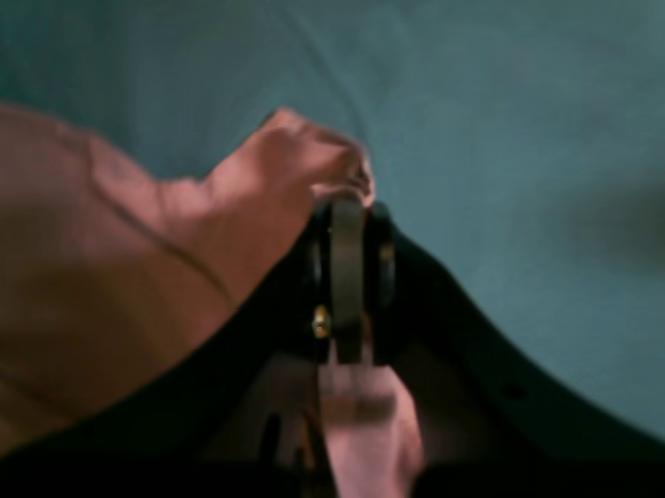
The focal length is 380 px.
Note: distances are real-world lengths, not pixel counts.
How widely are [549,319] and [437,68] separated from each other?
13.3cm

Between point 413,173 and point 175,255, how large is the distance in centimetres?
12.3

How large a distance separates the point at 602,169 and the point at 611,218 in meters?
0.02

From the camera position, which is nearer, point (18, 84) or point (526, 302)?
point (526, 302)

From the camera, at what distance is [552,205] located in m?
0.17

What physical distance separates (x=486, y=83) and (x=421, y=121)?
0.04 m

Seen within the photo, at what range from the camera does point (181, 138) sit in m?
0.21

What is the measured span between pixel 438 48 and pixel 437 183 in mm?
66

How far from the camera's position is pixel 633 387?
165 mm

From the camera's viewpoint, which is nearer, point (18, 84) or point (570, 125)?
point (570, 125)

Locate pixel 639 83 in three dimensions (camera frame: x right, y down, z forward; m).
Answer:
(0.141, -0.076, 0.163)

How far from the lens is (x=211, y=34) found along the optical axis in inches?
8.22

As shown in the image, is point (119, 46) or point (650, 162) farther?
point (119, 46)

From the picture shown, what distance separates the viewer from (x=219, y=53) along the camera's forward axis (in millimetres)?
208

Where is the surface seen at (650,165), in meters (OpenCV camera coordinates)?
(0.146, -0.038, 0.163)

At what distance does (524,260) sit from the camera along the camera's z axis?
0.576 feet

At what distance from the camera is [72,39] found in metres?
0.23

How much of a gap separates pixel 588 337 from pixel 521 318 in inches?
1.23

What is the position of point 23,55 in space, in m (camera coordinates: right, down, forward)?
(-0.185, -0.116, 0.240)

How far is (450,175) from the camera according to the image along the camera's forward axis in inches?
7.18

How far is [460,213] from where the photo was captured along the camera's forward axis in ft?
0.60
